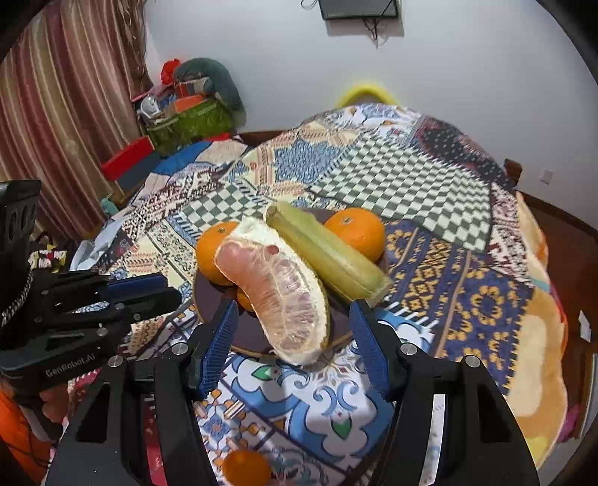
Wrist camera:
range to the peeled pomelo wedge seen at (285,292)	15.1 centimetres.
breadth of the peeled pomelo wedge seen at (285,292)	4.8 centimetres.
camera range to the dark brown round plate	17.2 centimetres.
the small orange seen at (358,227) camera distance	19.1 centimetres.
